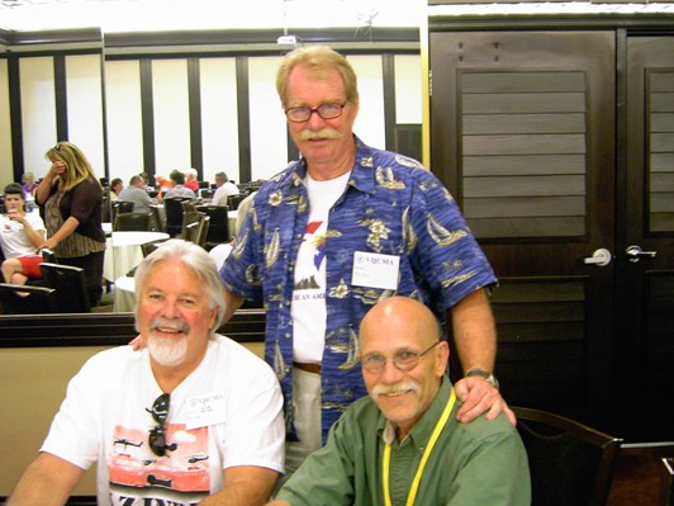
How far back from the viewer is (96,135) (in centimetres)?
375

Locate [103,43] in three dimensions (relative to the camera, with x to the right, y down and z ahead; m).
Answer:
(-1.08, -0.97, 3.72)

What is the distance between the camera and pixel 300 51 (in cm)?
192

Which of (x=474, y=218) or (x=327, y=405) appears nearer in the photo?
(x=327, y=405)

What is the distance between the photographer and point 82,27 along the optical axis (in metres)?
3.76

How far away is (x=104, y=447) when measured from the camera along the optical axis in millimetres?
1936

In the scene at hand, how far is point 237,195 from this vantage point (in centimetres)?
426

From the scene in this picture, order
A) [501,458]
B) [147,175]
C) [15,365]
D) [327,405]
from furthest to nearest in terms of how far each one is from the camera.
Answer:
1. [147,175]
2. [15,365]
3. [327,405]
4. [501,458]

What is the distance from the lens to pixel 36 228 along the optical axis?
3.86 m

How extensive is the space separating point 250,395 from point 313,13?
98.3 inches

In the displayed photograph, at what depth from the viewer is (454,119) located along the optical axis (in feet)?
13.1

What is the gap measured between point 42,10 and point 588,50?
2646 mm

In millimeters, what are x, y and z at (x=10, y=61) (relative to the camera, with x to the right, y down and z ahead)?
(-1586, -930, 3894)

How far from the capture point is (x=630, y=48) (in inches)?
159

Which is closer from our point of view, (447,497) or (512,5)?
(447,497)

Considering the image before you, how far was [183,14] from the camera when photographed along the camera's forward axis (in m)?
3.93

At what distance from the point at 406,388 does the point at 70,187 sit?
8.78 ft

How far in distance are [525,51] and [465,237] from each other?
92.4 inches

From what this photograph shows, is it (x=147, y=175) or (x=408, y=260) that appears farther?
(x=147, y=175)

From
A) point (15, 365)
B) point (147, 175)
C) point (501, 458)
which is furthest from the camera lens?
point (147, 175)

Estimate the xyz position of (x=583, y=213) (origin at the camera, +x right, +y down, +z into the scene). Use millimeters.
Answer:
(1243, -198, 4058)

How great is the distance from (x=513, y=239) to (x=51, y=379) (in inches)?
90.6

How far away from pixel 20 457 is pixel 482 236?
240 cm
